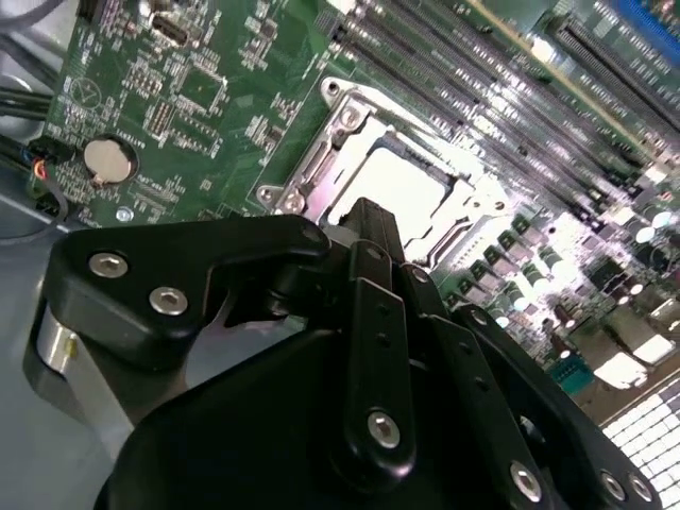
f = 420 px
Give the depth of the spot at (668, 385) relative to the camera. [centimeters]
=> About 20.6 cm from the camera.
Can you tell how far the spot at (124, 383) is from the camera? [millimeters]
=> Roughly 70 mm.
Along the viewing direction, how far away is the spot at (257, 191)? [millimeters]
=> 197 mm from the camera.
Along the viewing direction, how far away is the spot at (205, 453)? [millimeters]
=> The depth is 58 mm.
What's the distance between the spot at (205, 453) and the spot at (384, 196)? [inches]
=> Around 5.8 in.
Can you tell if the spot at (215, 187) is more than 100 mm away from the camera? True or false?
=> true
